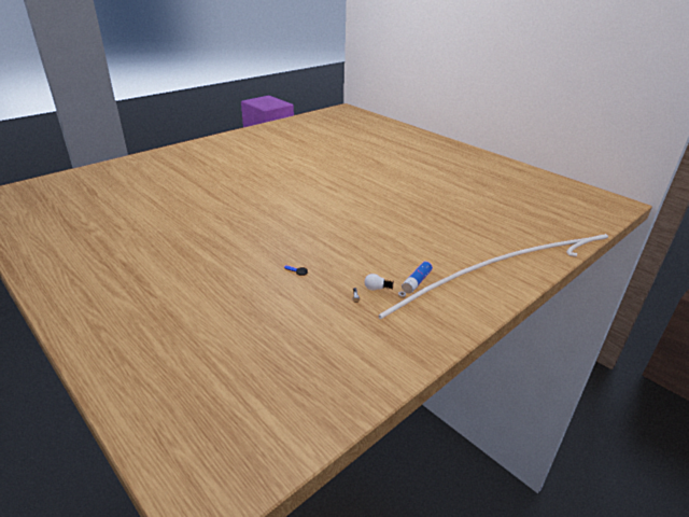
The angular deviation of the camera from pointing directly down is 57°.
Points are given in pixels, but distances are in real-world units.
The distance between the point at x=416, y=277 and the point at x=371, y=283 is 65 millimetres.
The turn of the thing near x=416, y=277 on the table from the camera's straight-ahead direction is 32°.
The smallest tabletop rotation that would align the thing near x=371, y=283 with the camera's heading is 80°.
